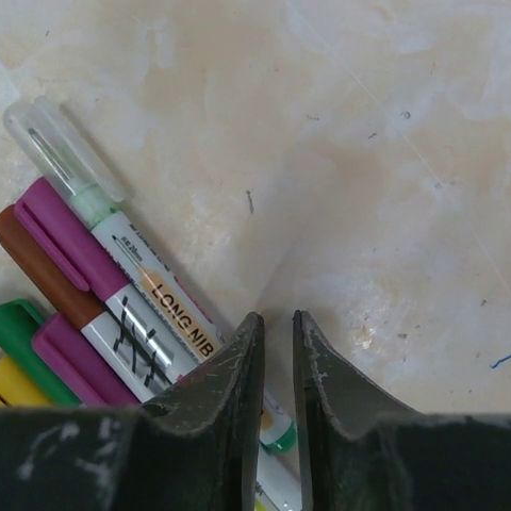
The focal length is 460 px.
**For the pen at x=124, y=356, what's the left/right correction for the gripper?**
left 1.9 in

